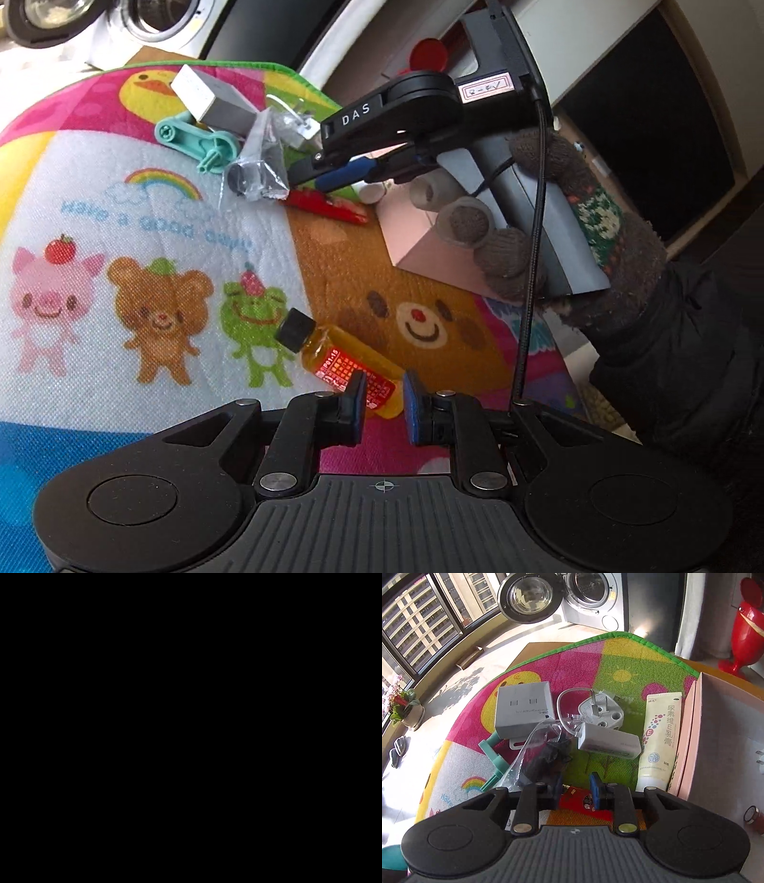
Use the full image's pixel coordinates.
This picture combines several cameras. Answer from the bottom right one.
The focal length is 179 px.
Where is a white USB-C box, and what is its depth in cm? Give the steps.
Location: (523, 711)
Edges: (494, 719), (555, 712)
Apparent size = sqrt((555 - 494)^2 + (719 - 712)^2) = 61 px
Actual size: about 6.7 cm
Distance = focal length * actual size / apparent size = 179 * 6.7 / 61 = 19.7 cm
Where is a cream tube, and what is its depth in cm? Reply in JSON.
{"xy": [660, 737], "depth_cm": 15.9}
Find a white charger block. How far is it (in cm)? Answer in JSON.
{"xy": [608, 743], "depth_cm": 15.7}
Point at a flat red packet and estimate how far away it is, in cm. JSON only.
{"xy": [579, 802], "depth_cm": 16.6}
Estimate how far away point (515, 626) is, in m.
1.591
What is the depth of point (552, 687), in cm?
24.6
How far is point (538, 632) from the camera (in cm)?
140.6
